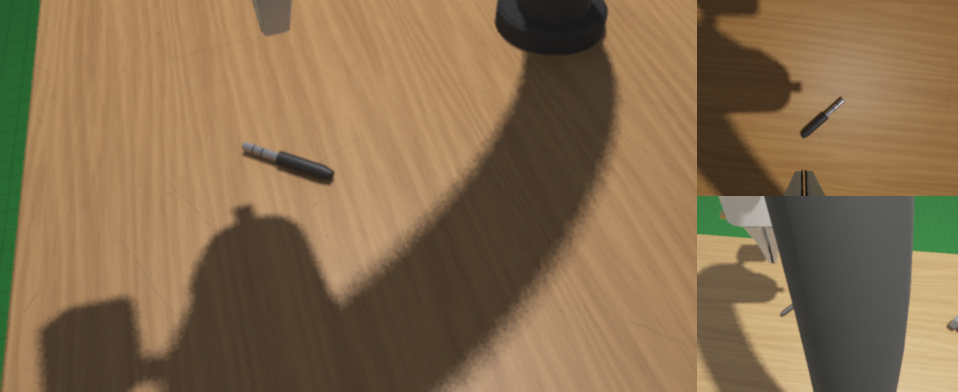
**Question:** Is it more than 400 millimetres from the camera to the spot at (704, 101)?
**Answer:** No.

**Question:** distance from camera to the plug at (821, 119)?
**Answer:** 240 millimetres.

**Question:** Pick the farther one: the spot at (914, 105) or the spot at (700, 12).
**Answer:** The spot at (914, 105).

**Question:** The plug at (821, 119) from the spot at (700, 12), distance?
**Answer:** 182 millimetres.

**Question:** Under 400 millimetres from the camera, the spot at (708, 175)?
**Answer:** Yes.

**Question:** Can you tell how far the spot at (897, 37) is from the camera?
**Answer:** 239 millimetres.

